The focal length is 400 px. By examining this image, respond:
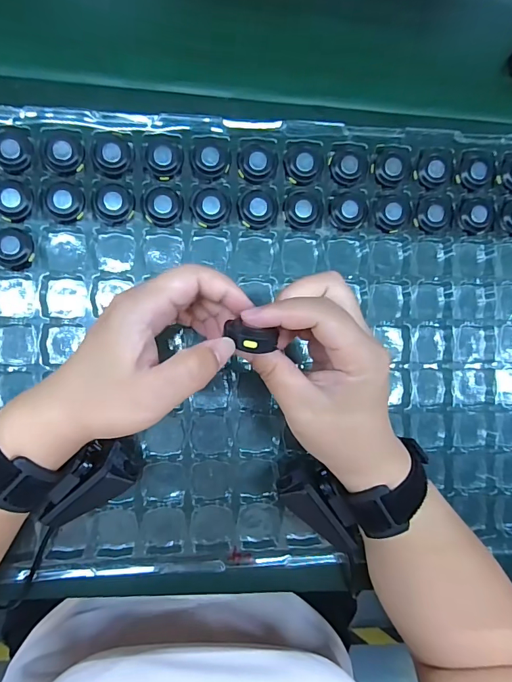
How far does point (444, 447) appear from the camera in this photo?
1.157ft

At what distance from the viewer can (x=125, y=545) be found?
0.302m

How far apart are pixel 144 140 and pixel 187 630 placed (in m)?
0.399

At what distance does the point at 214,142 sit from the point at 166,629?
398mm

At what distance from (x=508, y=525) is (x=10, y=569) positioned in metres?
0.415

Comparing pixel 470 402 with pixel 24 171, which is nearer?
pixel 24 171

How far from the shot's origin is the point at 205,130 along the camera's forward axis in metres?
0.319

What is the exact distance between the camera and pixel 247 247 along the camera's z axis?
33.6cm

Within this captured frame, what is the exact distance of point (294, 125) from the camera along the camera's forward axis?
1.099 ft

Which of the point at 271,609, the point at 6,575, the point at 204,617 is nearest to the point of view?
the point at 6,575

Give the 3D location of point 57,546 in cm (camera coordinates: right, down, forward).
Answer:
(-15.4, 15.9, 29.4)

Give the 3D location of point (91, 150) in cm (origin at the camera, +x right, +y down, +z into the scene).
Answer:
(-12.7, -14.5, 30.7)

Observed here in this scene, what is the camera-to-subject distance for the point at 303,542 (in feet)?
1.058

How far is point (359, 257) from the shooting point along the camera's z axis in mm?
350

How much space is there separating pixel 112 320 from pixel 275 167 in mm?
201

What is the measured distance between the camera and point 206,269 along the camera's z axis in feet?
0.723

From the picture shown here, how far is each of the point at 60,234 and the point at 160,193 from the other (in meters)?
0.084

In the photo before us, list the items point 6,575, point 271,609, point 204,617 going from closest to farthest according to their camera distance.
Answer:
point 6,575 → point 204,617 → point 271,609

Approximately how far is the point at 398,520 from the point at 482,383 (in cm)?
17.0

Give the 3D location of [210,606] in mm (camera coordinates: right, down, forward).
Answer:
(-41, 234, 341)

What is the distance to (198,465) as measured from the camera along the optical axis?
1.050 feet

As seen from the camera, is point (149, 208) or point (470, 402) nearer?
point (149, 208)
